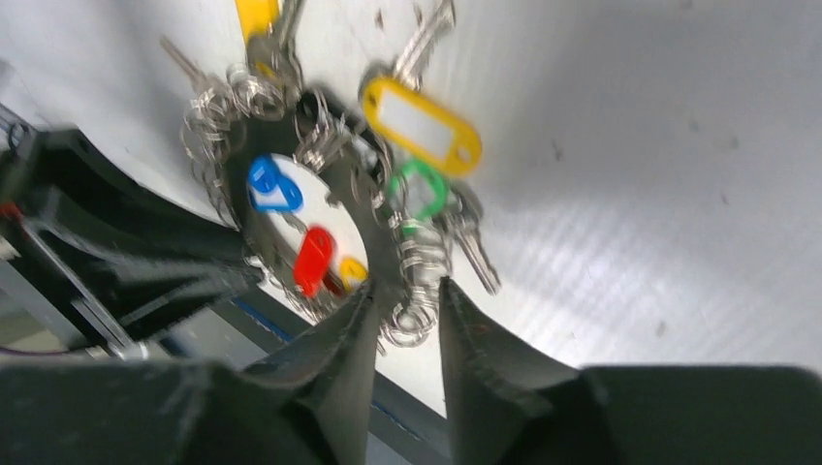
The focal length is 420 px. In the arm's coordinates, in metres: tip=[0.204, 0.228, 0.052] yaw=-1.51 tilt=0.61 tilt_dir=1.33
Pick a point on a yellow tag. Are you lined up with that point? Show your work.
Yellow tag: pixel (415, 123)
Spot straight below the gripper: (456, 233)
Gap right in the image: about -0.019 m
Gap up in the image: about 0.043 m
Image right, in the arm's axes = (cos(yaw), sin(yaw)) = (cos(-1.51), sin(-1.51)) = (0.061, -0.998)
Image up, in the arm's axes = (-sin(yaw), cos(yaw)) = (0.998, 0.061)
Move = gap right * image right + gap up * image up = -0.019 * (0.061, -0.998) + 0.043 * (0.998, 0.061) = (0.042, 0.022) m
Target = tip + move = (0.204, 0.228) + (0.042, 0.022) = (0.246, 0.250) m
Length of the move = sqrt(0.042^2 + 0.022^2) = 0.047 m
Lined up (within 0.02 m)? 0.047 >= 0.02, so no
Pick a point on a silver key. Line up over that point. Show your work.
Silver key: pixel (412, 62)
Spot straight below the gripper: (456, 233)
Gap right in the image: about -0.021 m
Gap up in the image: about 0.064 m
Image right, in the arm's axes = (cos(yaw), sin(yaw)) = (cos(-1.51), sin(-1.51)) = (0.061, -0.998)
Image up, in the arm's axes = (-sin(yaw), cos(yaw)) = (0.998, 0.061)
Move = gap right * image right + gap up * image up = -0.021 * (0.061, -0.998) + 0.064 * (0.998, 0.061) = (0.063, 0.025) m
Target = tip + move = (0.204, 0.228) + (0.063, 0.025) = (0.267, 0.253) m
Length of the move = sqrt(0.063^2 + 0.025^2) = 0.068 m
Lined up before the move (within 0.02 m)? 0.068 >= 0.02, so no
